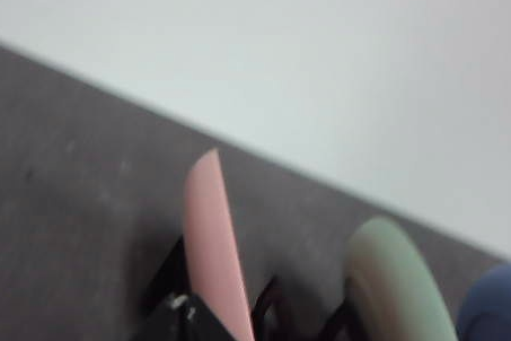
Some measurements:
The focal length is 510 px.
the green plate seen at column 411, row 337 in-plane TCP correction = 13.9 cm right, 12.4 cm down
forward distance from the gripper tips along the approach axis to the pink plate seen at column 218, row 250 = 13.4 cm
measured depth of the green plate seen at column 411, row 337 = 31.5 cm
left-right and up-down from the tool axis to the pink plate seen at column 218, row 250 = 1.8 cm right, 5.2 cm down
